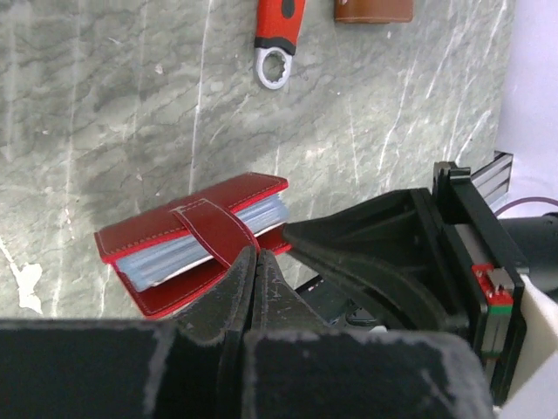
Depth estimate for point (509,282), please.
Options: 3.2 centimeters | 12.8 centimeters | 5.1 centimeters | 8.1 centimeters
12.8 centimeters
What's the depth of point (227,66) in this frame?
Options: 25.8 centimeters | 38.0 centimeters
25.8 centimeters
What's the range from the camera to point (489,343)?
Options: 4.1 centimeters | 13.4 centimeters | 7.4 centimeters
13.4 centimeters
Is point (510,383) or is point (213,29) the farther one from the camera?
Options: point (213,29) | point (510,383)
point (213,29)
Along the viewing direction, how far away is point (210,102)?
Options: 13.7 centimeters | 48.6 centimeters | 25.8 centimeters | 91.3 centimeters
25.8 centimeters
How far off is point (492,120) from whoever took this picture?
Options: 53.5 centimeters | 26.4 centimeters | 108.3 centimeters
53.5 centimeters
